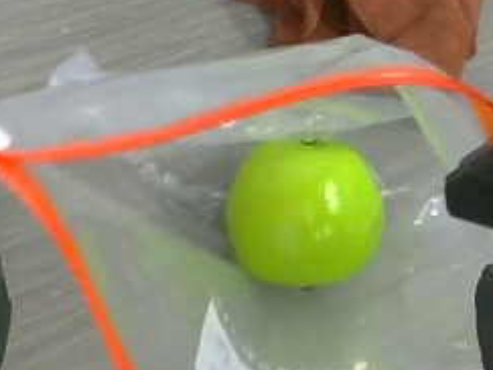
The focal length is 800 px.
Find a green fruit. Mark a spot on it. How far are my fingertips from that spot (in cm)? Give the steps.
Where the fingertips would meet: at (240, 277), depth ~ 14.9 cm
Green fruit: at (303, 212), depth ~ 37.8 cm
Ahead = object depth - fingertip depth = 37.8 - 14.9 = 22.9 cm
Right of the fingertips ~ 2.6 cm
Down from the fingertips ~ -0.5 cm
Distance = sqrt(ahead**2 + right**2 + down**2) = sqrt(22.9**2 + 2.6**2 + (-0.5)**2) = 23.1 cm
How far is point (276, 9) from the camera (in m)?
0.50
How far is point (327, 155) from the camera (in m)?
0.39
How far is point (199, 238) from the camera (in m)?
0.41
